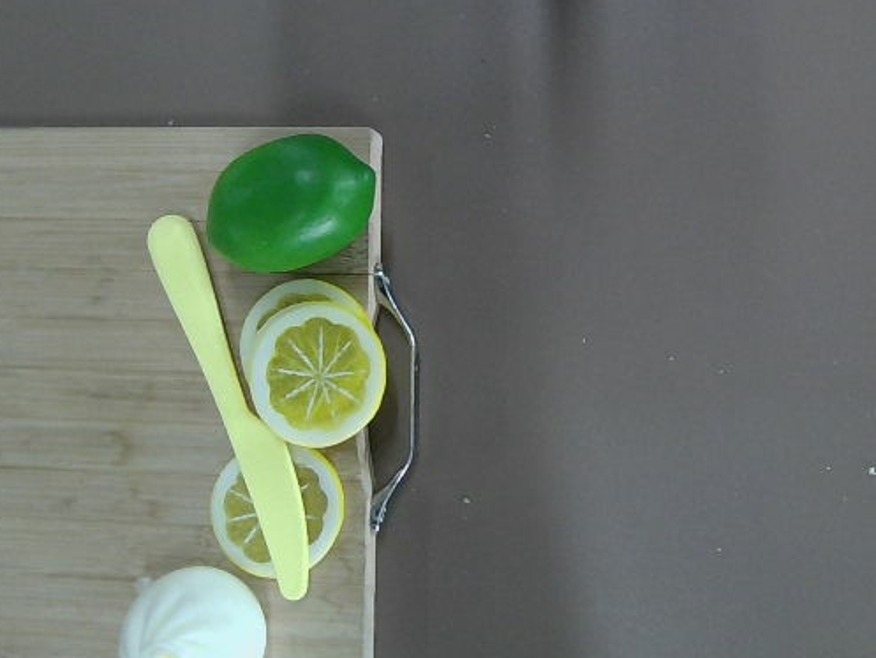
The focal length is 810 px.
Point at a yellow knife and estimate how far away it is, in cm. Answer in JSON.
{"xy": [224, 390], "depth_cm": 34.9}
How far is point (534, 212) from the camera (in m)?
0.367
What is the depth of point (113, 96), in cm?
38.4
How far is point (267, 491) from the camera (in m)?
0.346
